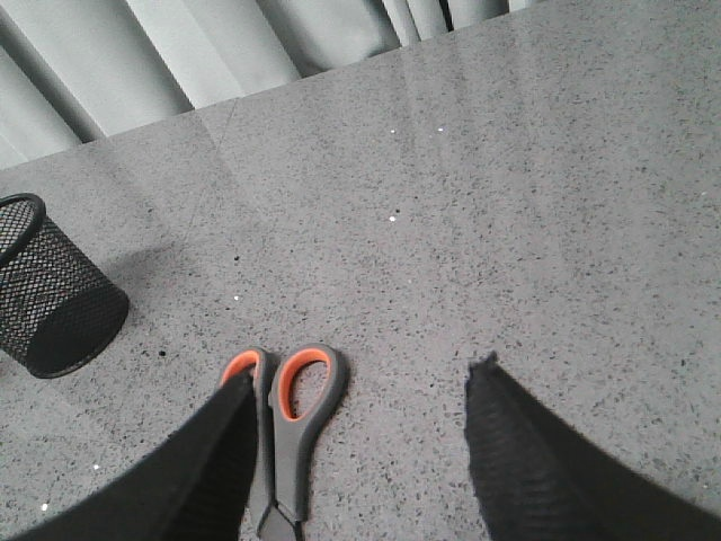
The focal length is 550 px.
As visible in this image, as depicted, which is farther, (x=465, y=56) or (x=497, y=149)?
(x=465, y=56)

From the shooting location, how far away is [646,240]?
29.8 centimetres

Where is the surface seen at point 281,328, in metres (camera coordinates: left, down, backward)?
(0.052, 0.043, -0.343)

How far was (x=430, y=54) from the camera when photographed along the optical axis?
0.531m

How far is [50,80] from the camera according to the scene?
629 mm

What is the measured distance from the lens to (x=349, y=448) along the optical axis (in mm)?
270

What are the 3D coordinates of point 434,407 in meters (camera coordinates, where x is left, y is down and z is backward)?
(-0.034, 0.073, -0.270)

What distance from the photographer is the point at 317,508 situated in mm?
255

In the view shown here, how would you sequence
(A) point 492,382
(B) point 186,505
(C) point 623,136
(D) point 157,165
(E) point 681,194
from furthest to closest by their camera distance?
1. (D) point 157,165
2. (C) point 623,136
3. (E) point 681,194
4. (A) point 492,382
5. (B) point 186,505

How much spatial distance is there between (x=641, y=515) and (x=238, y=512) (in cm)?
6.3

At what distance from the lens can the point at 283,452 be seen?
10.70 inches

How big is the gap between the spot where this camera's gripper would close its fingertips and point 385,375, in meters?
0.178

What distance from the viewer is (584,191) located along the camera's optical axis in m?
0.338

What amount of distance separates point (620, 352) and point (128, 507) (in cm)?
24.2

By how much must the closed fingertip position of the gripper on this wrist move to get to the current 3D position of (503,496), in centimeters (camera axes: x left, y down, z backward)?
(-2.2, 0.8, 2.5)

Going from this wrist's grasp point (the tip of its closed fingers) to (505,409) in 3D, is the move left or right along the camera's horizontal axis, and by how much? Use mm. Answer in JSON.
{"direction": "right", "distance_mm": 22}

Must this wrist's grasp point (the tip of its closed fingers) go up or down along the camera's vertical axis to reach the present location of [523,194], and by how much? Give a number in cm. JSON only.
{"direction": "up", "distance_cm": 7.3}

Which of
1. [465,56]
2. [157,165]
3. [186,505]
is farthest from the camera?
[157,165]

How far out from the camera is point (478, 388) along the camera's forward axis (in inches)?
4.06

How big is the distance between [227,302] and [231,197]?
12.6 cm

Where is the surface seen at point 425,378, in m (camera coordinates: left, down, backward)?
(-0.031, 0.061, -0.283)

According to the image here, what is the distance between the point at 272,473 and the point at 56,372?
194mm

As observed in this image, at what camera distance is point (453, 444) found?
10.00 inches

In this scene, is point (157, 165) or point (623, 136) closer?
point (623, 136)

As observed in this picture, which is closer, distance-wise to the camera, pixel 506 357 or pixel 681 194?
pixel 506 357

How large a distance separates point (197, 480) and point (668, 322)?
249mm

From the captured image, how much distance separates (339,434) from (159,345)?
155 millimetres
